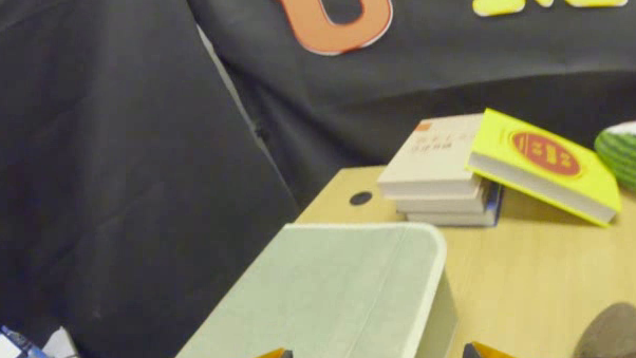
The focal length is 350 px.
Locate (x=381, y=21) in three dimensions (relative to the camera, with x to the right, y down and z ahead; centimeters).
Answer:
(13.5, -44.0, 74.8)

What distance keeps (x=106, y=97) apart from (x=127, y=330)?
31.49 inches

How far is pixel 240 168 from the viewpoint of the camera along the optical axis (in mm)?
1135

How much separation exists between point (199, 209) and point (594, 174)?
3.411ft

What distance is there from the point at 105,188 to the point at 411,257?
92.0 centimetres

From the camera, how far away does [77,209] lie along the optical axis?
2.707 ft

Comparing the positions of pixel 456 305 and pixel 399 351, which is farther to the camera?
pixel 456 305

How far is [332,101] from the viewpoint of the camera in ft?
3.13

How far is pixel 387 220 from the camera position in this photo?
0.68 m

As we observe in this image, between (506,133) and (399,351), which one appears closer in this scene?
(399,351)

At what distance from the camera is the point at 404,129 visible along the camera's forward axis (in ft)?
2.89

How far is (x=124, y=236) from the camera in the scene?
2.989ft

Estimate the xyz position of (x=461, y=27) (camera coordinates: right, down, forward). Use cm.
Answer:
(29.6, -39.8, 65.7)

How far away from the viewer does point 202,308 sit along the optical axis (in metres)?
1.03

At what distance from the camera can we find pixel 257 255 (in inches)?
45.81

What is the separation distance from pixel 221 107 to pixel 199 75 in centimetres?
14.6

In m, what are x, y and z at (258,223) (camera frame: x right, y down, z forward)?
(-0.208, 0.170, 1.172)

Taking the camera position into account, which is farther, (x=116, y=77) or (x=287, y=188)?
(x=287, y=188)

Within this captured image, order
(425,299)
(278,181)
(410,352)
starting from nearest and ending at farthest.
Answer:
(410,352)
(425,299)
(278,181)

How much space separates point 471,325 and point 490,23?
2.237 ft

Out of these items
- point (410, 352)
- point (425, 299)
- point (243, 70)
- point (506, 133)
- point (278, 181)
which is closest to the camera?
point (410, 352)

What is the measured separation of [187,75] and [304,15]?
42.6 cm

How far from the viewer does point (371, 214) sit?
0.72 metres
